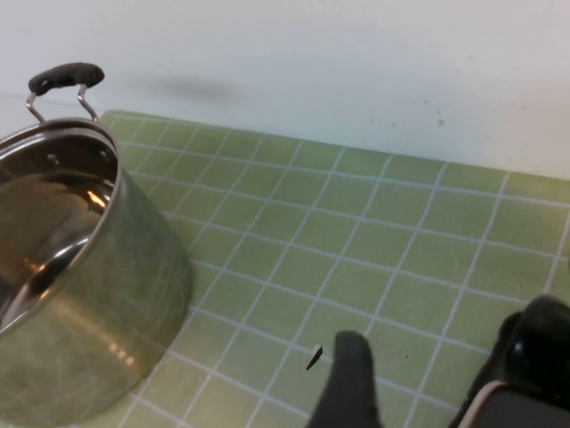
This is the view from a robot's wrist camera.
Depth of pixel (461, 221) minus depth of the steel pot near (80, 267)? [metres] Roughly is fine. Just the number.

0.07

What is the distance between the camera and the knob near (536, 339)? [metres] Roughly is fine. Just the number.

0.32

Check if pixel (513, 299) is closer to camera than pixel (191, 353).

yes

Which lies at a shorter distance from the camera: pixel (245, 137) or pixel (187, 285)?

pixel (187, 285)

If I'm looking through this camera, how far away is pixel (291, 116)? [metres] Roughly is fine. Just the number.

0.50

